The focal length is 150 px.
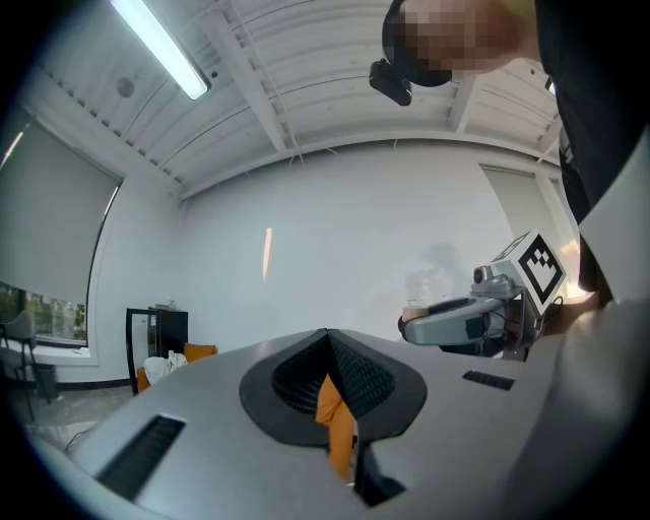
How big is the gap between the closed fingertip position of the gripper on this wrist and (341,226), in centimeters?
123.9

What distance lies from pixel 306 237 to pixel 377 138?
131.5 cm

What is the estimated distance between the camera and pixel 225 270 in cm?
146.2

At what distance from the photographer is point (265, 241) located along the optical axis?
1.44 metres

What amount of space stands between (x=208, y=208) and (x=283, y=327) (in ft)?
6.50

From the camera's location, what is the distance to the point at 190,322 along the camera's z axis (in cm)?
140.0

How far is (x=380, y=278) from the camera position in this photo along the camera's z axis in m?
1.11

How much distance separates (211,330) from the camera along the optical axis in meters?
1.30

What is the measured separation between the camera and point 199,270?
1567mm

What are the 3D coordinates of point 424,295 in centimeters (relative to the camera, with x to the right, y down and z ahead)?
(58.0, 22.9, 77.6)

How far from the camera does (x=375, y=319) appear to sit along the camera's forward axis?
40.73 inches

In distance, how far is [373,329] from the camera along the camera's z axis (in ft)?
3.34

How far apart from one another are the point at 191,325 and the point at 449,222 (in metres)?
2.91

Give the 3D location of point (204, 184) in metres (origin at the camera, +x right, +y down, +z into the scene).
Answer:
(-1.760, -1.056, 1.790)

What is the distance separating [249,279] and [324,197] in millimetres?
1077

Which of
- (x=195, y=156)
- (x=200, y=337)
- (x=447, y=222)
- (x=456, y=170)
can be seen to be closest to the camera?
(x=447, y=222)

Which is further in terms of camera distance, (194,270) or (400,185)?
(194,270)

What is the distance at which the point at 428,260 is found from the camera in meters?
1.05

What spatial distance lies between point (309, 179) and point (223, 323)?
1752mm

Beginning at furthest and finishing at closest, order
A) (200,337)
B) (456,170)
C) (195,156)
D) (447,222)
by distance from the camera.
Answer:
(195,156), (200,337), (456,170), (447,222)

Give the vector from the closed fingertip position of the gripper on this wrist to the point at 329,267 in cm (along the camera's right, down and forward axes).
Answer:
(3.8, 4.4, 111.6)

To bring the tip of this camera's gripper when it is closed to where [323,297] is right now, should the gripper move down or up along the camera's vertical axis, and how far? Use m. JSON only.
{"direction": "down", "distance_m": 0.272}

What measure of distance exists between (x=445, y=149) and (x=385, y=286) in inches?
70.01

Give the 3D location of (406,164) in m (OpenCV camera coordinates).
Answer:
(0.868, -0.962, 1.340)

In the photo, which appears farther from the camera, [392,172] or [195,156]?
[195,156]

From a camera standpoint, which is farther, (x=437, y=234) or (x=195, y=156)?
(x=195, y=156)

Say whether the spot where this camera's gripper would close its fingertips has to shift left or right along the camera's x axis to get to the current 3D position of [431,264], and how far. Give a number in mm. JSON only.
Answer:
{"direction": "right", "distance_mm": 825}
